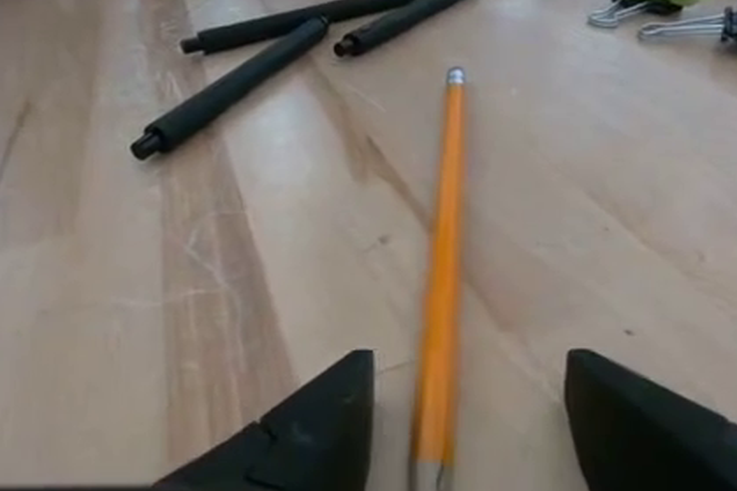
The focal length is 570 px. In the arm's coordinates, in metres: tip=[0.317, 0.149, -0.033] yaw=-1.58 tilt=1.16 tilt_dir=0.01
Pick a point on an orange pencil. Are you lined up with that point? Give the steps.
Orange pencil: at (440, 291)
Going straight down, the gripper lands at: (469, 387)
Error right in the image ≈ -0.005 m
Error up in the image ≈ 0.024 m
Image right, in the arm's axes = (cos(yaw), sin(yaw)) = (cos(-1.58), sin(-1.58)) = (-0.009, -1.000)
Image up, in the arm's axes = (-sin(yaw), cos(yaw)) = (1.000, -0.009)
Move = error right × image right + error up × image up = -0.005 × (-0.009, -1.000) + 0.024 × (1.000, -0.009) = (0.024, 0.005) m
Goal = tip + move = (0.317, 0.149) + (0.024, 0.005) = (0.341, 0.154) m
Distance to move = √(0.024² + 0.005²) = 0.025 m
Lined up (within 0.02 m)? 0.025 ≥ 0.02, so no
